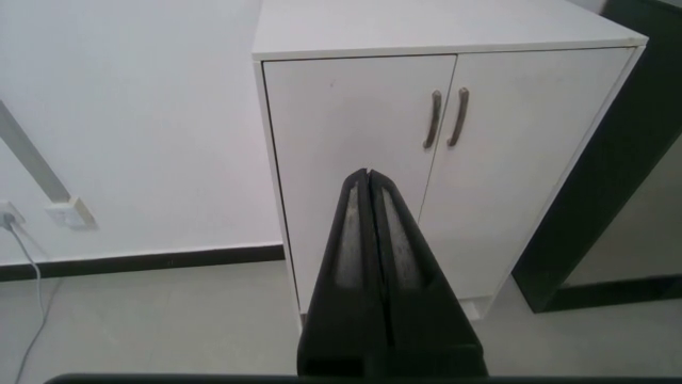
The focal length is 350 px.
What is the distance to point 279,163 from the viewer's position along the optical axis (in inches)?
19.73

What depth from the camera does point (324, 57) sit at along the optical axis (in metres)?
0.41

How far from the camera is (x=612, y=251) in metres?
0.79

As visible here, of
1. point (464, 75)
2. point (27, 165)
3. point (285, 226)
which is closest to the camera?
point (464, 75)

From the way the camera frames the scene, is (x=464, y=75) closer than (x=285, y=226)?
Yes

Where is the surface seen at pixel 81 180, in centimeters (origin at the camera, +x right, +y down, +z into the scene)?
(-60.9, -3.5, 82.4)

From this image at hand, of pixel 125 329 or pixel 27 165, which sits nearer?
pixel 27 165

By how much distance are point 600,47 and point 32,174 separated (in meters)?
1.08

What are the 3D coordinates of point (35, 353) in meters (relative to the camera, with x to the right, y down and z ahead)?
(-0.780, 0.405, 0.897)

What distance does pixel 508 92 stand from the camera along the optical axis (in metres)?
0.47

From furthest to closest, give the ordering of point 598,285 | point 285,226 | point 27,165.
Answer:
point 598,285 > point 27,165 > point 285,226

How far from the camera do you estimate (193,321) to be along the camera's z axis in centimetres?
95.4

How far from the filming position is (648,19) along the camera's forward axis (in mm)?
596

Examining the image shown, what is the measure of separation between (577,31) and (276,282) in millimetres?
900

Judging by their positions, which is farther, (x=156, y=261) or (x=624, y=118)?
(x=156, y=261)

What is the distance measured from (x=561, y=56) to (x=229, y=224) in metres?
0.83

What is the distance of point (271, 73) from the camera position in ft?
1.34

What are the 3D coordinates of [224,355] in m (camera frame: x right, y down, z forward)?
(-0.295, 0.408, 0.892)

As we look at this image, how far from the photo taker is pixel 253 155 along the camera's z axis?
2.713 ft

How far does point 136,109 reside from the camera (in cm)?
72.1

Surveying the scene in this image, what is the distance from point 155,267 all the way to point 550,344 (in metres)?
1.14

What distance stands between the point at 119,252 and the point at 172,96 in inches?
21.64

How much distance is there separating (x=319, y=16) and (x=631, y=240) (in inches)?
32.09
